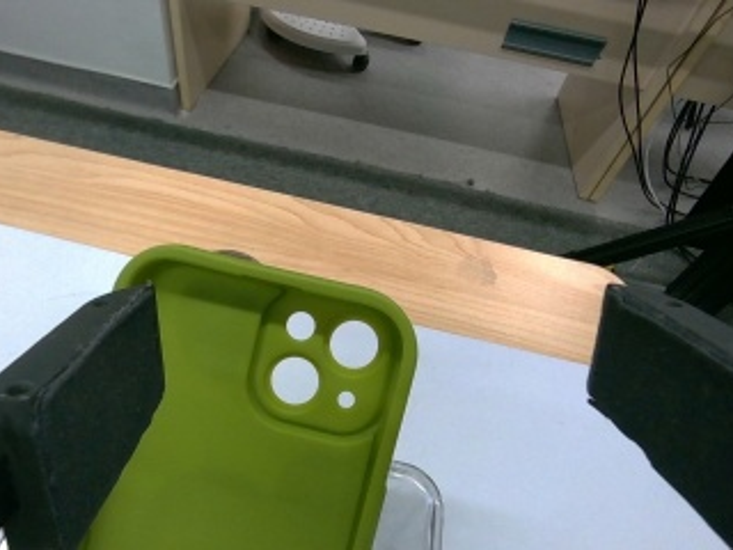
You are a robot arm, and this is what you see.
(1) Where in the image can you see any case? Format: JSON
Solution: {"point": [271, 457]}
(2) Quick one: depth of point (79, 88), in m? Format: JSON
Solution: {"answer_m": 1.37}
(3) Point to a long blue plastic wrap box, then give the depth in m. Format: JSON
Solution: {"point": null, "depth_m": null}
